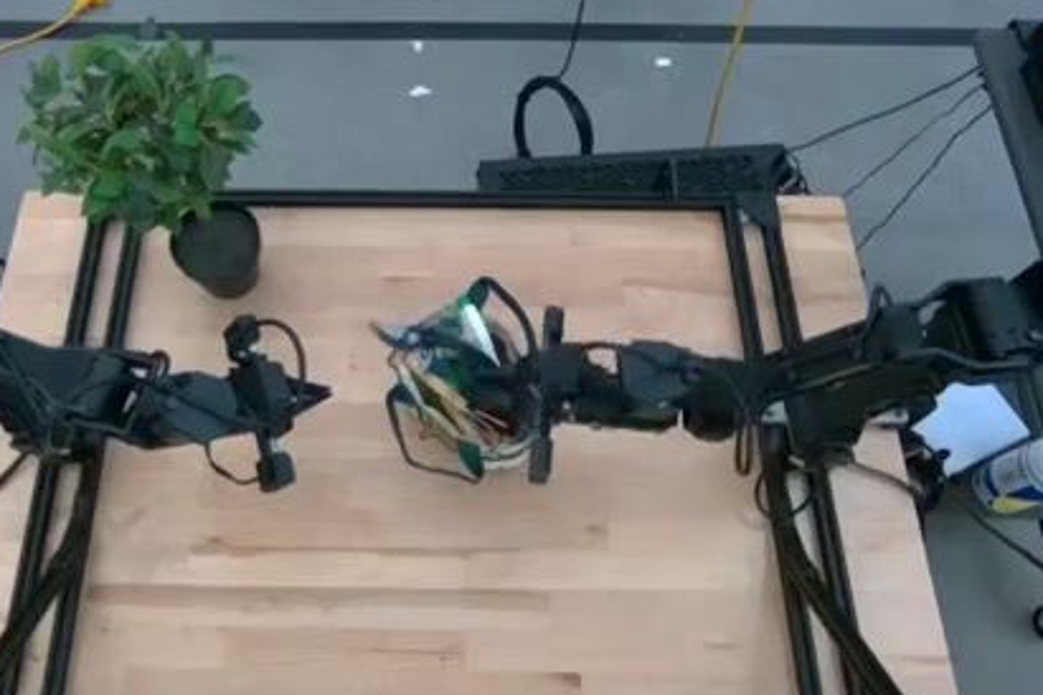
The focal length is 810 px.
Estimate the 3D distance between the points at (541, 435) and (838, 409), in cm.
34.7
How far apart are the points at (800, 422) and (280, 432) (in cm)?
57.6
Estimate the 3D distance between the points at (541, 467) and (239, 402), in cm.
29.6
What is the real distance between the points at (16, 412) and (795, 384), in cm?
79.7
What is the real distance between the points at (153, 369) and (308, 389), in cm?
17.7
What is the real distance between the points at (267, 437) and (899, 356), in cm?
58.9
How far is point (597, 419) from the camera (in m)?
0.801
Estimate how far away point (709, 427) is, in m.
0.777
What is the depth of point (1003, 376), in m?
0.683
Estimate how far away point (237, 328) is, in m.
0.838
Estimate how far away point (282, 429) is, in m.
0.829
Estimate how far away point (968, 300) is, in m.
0.695
